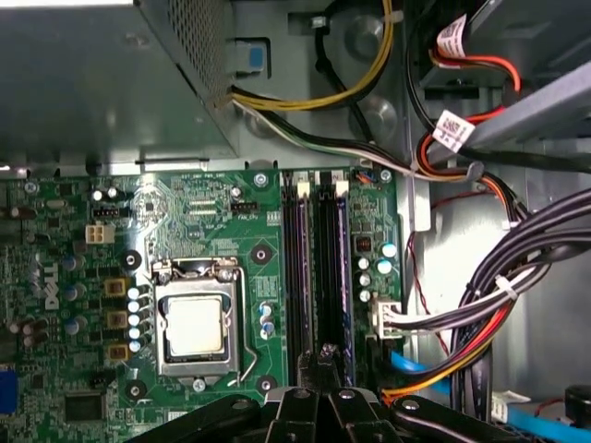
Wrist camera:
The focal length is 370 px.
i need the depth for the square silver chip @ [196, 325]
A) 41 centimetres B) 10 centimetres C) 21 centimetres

C)

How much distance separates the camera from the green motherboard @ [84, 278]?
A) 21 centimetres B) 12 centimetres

A)

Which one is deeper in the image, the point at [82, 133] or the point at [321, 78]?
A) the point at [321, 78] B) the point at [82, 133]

A)

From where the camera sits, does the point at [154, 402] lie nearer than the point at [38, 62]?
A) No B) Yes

A)

